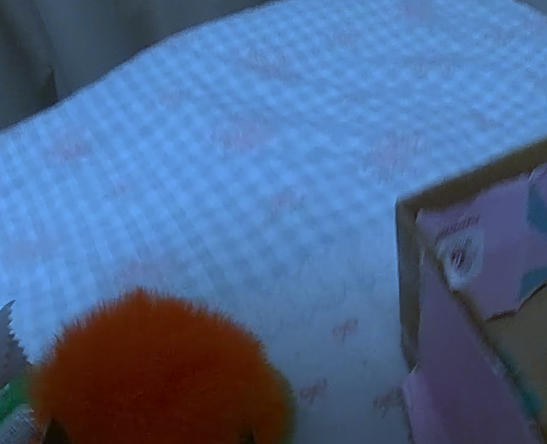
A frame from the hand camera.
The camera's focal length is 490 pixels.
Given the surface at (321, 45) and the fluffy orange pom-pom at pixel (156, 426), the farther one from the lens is the surface at (321, 45).
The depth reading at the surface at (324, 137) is 36.4 cm.
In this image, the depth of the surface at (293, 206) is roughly 31.9 cm.
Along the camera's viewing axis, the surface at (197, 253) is 30.6 cm out.
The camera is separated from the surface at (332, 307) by 26.0 cm.
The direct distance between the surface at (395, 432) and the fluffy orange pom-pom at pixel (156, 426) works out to 14.3 cm.
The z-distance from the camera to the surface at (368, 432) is 20.6 cm.
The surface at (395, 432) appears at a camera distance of 20.3 cm.
